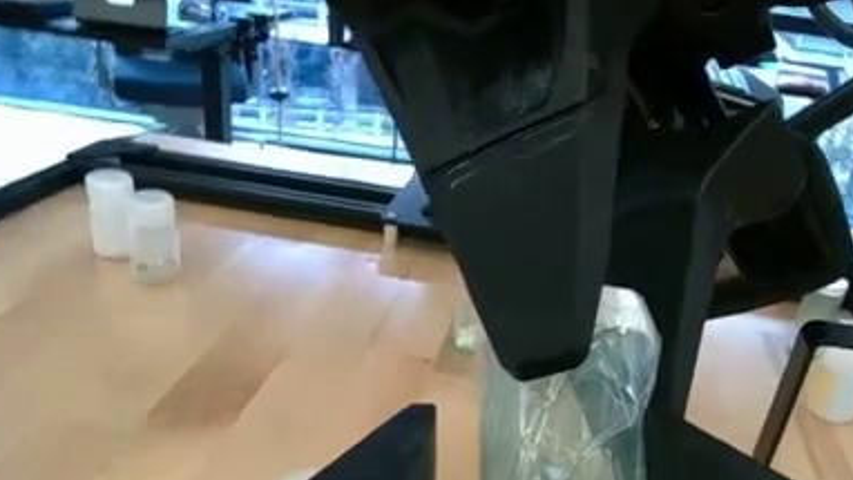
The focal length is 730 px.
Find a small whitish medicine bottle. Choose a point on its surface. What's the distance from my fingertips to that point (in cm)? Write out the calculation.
Where the fingertips would meet: at (542, 444), depth ≈ 11.0 cm
Small whitish medicine bottle: at (108, 179), depth ≈ 54.6 cm
Forward = object depth - fingertip depth = 54.6 - 11.0 = 43.6 cm
Right of the fingertips ≈ -28.9 cm
Down from the fingertips ≈ -12.4 cm
Straight-line distance = √(forward² + right² + down²) = √(43.6² + (-28.9)² + (-12.4)²) = 53.8 cm
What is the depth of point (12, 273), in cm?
52.6
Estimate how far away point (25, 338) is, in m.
0.46
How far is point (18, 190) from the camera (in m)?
0.63
